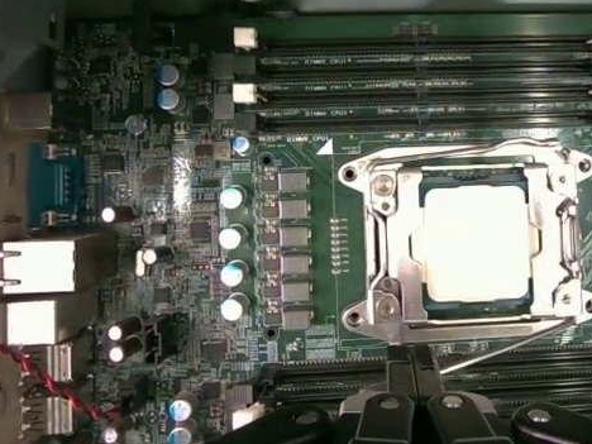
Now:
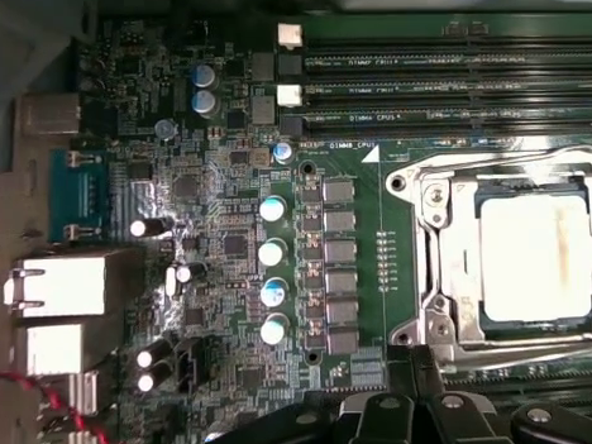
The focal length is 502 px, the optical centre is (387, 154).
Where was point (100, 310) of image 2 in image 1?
[71, 288]
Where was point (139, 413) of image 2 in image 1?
[113, 381]
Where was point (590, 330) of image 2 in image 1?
[527, 311]
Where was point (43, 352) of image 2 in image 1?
[21, 325]
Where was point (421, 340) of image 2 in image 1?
[370, 319]
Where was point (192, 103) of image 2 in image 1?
[158, 100]
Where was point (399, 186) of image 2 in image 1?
[351, 176]
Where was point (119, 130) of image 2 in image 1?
[93, 125]
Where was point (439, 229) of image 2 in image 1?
[387, 216]
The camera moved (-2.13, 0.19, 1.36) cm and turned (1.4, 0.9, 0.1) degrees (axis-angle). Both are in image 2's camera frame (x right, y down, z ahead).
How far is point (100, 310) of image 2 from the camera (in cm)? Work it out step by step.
In image 1: (71, 288)
Lens distortion: small
Corrected for the turn = (71, 288) rotated by (-1.4, -0.9, -0.1) degrees = (58, 303)
Parallax in x = 58 - 100 = -42 px
Pixels from centre = 58 - 387 = -329 px
Depth = (focal length × move right - pixels from centre × move ahead) / parallax = (502 × (-2.13) - (-329) × 1.36) / (-42) = (-1069.26 - (-447.44)) / (-42) = -621.82 / (-42) = 14.8 cm
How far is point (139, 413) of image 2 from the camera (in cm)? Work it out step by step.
In image 1: (113, 381)
Lens distortion: small
Corrected for the turn = (113, 381) rotated by (-1.4, -0.9, -0.1) degrees = (100, 399)
Parallax in x = 100 - 139 = -39 px
Pixels from centre = 100 - 387 = -287 px
Depth = (focal length × move right - pixels from centre × move ahead) / parallax = (502 × (-2.13) - (-287) × 1.36) / (-39) = (-1069.26 - (-390.32)) / (-39) = -678.94 / (-39) = 17.4 cm
